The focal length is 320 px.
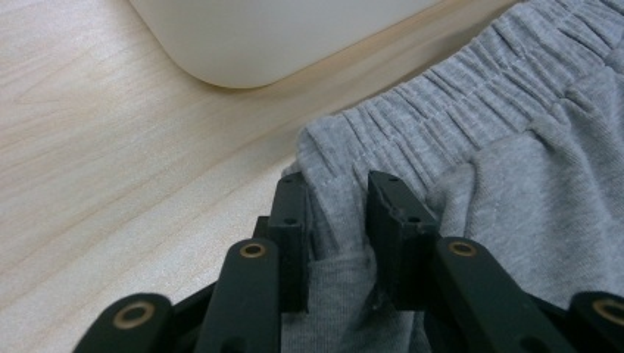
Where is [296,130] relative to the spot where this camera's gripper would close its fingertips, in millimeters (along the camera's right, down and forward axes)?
(-16, -26, 17)

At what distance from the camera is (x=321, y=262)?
86 mm

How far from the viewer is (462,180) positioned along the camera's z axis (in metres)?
0.098

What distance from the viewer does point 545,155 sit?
0.109 m

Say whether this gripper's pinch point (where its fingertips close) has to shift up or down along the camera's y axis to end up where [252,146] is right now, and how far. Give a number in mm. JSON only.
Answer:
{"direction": "up", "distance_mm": 19}

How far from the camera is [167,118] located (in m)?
0.126

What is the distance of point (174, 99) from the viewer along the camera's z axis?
0.427 ft

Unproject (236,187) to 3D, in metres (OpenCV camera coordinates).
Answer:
(-0.028, 0.004, 0.118)

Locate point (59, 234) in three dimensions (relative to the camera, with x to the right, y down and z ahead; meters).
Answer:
(-0.083, 0.019, 0.104)

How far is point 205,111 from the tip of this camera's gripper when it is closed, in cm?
6.5

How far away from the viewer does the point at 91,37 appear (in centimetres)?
13.9

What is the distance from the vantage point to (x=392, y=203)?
3.10 inches

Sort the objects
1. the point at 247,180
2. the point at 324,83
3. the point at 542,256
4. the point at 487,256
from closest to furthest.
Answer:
1. the point at 487,256
2. the point at 542,256
3. the point at 247,180
4. the point at 324,83

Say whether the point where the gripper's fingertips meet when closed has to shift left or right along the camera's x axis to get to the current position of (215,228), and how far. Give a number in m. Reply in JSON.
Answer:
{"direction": "left", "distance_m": 0.043}

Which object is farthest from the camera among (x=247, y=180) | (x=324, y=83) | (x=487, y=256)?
(x=324, y=83)

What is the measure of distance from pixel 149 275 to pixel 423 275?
0.084 metres

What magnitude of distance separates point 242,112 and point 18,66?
3.63 inches

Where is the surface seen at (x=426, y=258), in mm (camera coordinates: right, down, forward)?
(26, 18, 72)

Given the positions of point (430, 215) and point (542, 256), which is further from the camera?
point (542, 256)

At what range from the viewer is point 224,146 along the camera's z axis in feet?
0.407

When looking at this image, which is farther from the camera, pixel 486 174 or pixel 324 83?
pixel 324 83

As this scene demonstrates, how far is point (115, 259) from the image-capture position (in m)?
0.103

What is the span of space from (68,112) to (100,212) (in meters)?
0.046

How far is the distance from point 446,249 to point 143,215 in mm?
97

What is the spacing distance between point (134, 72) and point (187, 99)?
0.027m

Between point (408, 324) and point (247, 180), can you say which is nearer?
point (408, 324)

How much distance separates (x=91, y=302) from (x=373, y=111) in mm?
110
